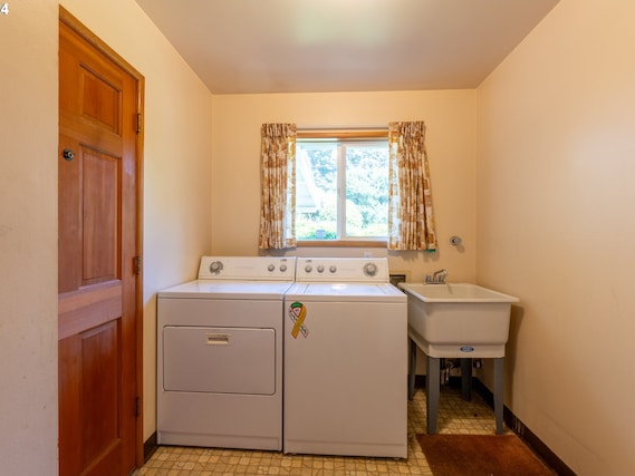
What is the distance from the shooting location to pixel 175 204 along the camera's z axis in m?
1.83

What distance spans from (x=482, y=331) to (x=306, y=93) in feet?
7.05

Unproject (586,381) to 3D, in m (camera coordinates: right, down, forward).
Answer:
(1.23, 0.66, 1.32)

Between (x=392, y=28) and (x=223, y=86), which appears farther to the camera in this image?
(x=223, y=86)

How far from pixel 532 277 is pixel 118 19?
2526 millimetres

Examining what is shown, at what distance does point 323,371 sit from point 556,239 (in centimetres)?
141

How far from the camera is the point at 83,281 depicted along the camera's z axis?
3.81 feet

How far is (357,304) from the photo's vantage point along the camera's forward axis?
1.56 meters

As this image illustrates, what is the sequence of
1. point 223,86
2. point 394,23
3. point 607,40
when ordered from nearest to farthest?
point 607,40 → point 394,23 → point 223,86

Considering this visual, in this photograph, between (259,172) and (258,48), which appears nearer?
(258,48)

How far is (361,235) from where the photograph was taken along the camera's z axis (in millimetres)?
2469

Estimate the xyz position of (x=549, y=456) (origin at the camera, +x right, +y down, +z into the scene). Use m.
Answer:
(1.22, 1.15, 1.52)

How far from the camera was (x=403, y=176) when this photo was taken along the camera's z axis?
7.51ft

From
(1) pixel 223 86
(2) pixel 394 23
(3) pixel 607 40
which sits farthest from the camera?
(1) pixel 223 86

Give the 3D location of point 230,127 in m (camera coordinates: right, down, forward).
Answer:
(-0.74, -0.94, 2.43)

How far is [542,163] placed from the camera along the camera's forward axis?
1.60 meters

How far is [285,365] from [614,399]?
1.45 metres

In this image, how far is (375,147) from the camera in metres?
2.46

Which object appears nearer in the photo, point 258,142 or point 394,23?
point 394,23

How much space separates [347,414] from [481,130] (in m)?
2.22

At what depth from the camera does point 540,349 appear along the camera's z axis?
1.62 m

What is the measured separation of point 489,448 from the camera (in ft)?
5.45

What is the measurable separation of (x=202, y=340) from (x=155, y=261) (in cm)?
52
